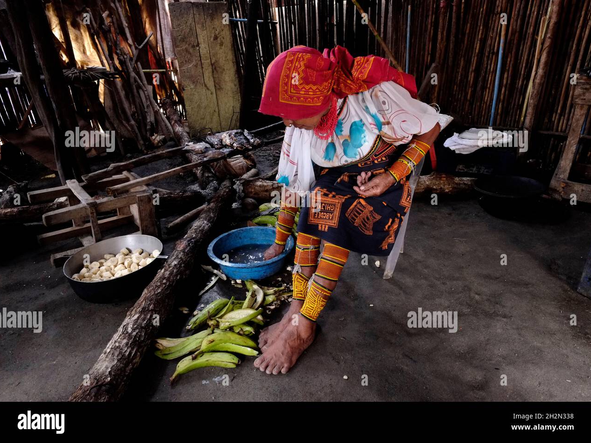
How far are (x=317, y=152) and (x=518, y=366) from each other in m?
1.72

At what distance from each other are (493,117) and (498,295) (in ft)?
10.0

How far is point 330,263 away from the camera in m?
2.04

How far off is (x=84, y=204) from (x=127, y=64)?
16.4ft

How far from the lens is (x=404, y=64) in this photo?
17.2 feet

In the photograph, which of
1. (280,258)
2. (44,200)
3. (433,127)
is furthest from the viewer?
(44,200)

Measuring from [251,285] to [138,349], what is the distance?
94cm

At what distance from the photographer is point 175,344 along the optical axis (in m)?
2.23

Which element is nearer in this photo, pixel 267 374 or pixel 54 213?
pixel 267 374

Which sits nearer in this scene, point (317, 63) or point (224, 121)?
point (317, 63)

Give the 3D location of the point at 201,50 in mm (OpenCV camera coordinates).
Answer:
(-1802, -3289, 6662)

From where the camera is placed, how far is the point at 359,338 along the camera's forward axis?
7.54 ft

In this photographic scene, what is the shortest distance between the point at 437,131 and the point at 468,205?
2381 millimetres

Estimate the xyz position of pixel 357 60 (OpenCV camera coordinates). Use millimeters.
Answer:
(340, -885, 1905)

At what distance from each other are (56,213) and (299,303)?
2194 millimetres

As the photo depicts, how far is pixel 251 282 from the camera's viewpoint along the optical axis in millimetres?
2782

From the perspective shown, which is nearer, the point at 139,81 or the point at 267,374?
the point at 267,374

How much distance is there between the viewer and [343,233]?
201 centimetres

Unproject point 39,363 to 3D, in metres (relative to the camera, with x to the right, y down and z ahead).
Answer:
(-1.65, 0.91, 2.23)

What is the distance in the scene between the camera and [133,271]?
2.64 metres

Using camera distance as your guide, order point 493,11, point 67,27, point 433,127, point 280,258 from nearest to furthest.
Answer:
point 433,127 → point 280,258 → point 493,11 → point 67,27

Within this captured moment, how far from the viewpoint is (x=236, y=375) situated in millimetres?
2053

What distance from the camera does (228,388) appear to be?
6.50ft
